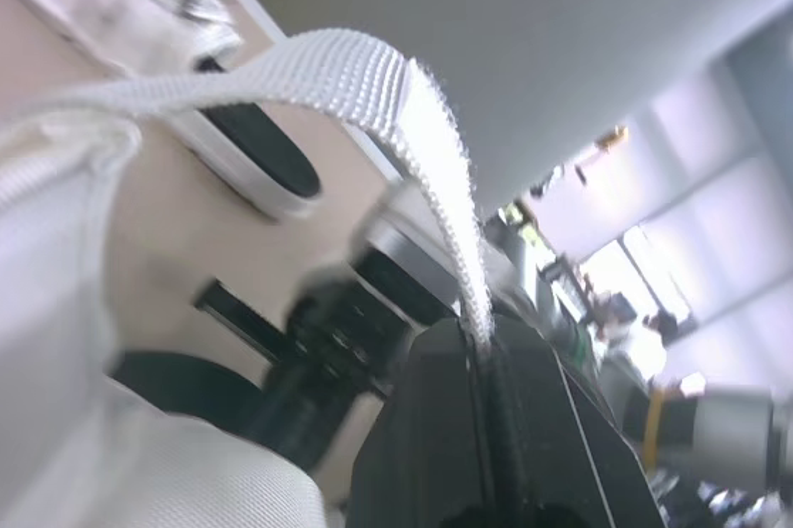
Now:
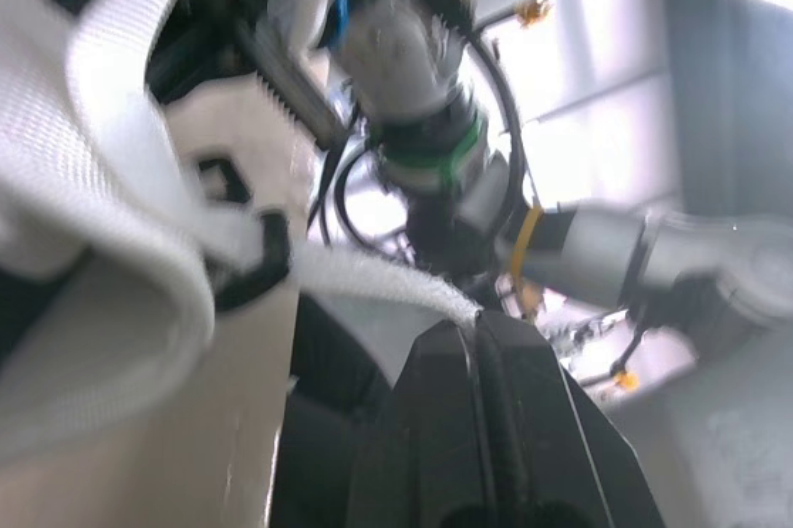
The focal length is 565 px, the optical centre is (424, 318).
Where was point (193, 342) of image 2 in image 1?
moved
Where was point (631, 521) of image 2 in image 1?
on the gripper
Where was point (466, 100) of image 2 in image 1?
[561, 334]
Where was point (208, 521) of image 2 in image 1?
out of view
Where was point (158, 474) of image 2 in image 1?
out of view
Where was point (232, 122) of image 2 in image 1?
hidden
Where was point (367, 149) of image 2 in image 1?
hidden
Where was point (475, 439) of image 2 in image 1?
on the gripper
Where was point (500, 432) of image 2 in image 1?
on the gripper
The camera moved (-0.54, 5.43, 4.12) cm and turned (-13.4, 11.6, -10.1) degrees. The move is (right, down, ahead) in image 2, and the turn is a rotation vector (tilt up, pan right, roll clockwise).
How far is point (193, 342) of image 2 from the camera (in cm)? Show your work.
In image 1: it moved, so can't triangulate
Depth by eye ≈ 8.2 cm
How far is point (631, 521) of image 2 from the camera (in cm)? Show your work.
In image 1: it moves with the camera, so can't triangulate
Depth by eye ≈ 5.8 cm
